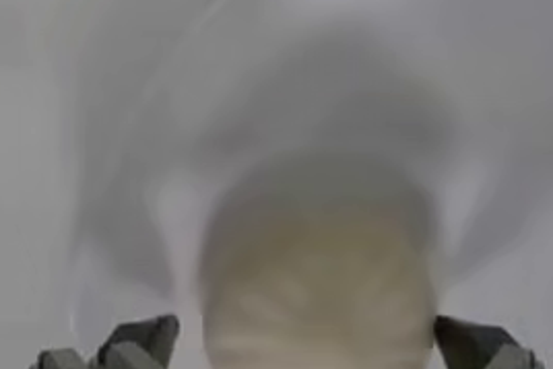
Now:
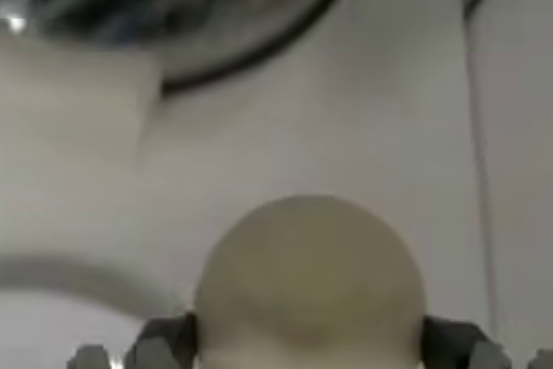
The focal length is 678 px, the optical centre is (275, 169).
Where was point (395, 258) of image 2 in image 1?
moved
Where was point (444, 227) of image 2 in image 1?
out of view
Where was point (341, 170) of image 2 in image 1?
out of view
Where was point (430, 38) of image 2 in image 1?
out of view
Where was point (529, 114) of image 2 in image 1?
out of view
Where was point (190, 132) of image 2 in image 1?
out of view
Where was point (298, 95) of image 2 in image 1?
out of view
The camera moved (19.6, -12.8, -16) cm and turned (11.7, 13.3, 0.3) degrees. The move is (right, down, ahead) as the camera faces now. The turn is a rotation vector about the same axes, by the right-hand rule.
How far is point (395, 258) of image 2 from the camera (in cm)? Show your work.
Same point in image 1: it moved, so can't triangulate
Depth ≈ 22.7 cm
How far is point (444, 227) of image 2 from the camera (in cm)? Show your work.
Same point in image 1: out of view, so can't triangulate
Depth ≈ 51.0 cm
